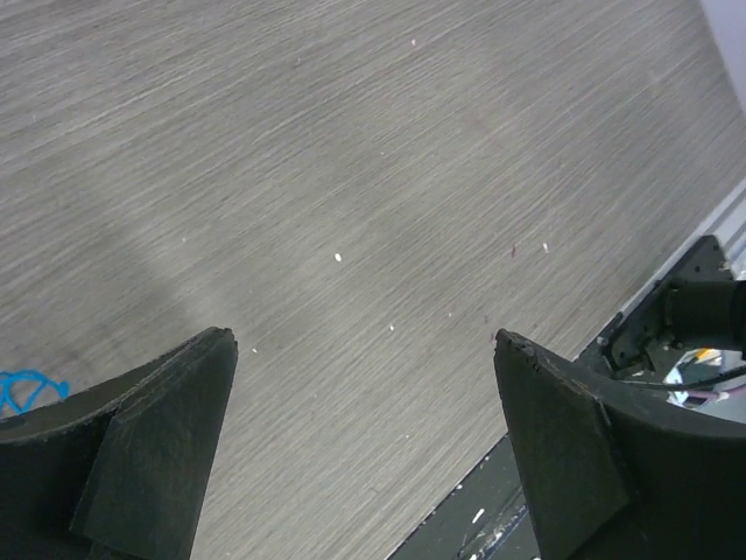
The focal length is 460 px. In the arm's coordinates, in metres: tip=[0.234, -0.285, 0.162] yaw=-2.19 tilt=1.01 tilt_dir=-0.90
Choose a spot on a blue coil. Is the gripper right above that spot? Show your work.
Blue coil: at (21, 391)
Spot straight below the gripper: (270, 327)
Error right in the image ≈ -0.126 m
Error up in the image ≈ -0.031 m
Image right, in the arm's axes = (cos(yaw), sin(yaw)) = (cos(-2.19), sin(-2.19)) = (-0.580, -0.814)
Image up, in the arm's axes = (-sin(yaw), cos(yaw)) = (0.814, -0.580)
Move = error right × image right + error up × image up = -0.126 × (-0.580, -0.814) + (-0.031) × (0.814, -0.580) = (0.048, 0.121) m
New position = tip + move = (0.234, -0.285) + (0.048, 0.121) = (0.282, -0.164) m
Distance to move = √(0.048² + 0.121²) = 0.130 m
Lined up (within 0.02 m)? 0.130 ≥ 0.02, so no
